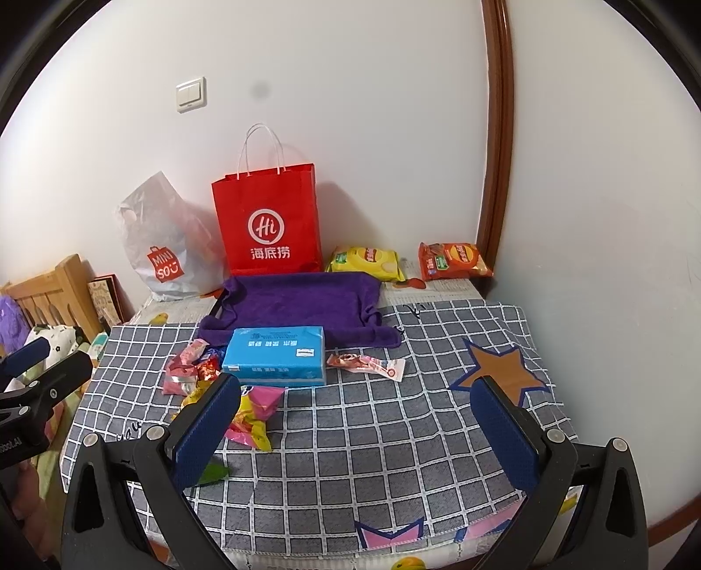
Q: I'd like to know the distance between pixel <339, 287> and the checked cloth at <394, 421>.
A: Approx. 13.2 inches
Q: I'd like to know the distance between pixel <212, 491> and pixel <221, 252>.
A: Approx. 21.4 inches
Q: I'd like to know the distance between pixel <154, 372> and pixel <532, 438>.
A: Approx. 21.7 inches
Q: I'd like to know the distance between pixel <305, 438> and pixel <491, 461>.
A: Approx. 9.8 inches
